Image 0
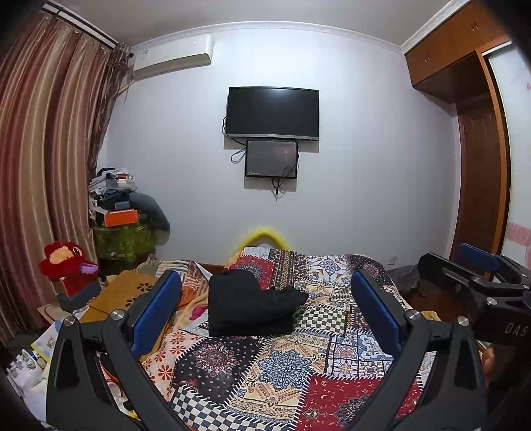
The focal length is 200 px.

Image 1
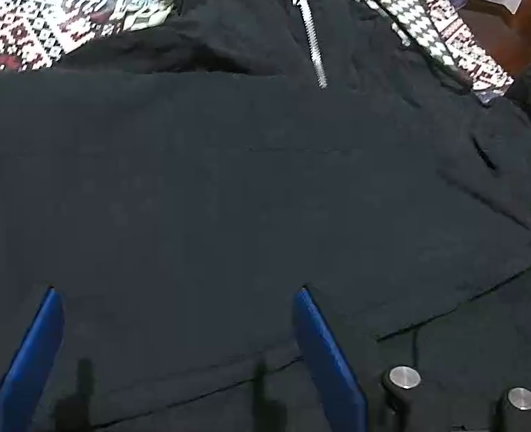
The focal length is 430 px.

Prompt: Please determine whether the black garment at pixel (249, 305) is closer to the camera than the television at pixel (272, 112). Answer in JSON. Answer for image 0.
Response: {"result": true}

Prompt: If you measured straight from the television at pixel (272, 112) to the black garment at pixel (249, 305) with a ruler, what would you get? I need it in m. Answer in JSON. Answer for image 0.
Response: {"result_m": 1.37}

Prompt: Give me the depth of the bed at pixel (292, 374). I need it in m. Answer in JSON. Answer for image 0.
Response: {"result_m": 0.33}

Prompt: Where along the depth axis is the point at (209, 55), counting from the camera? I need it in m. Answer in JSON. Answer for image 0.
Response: {"result_m": 1.33}

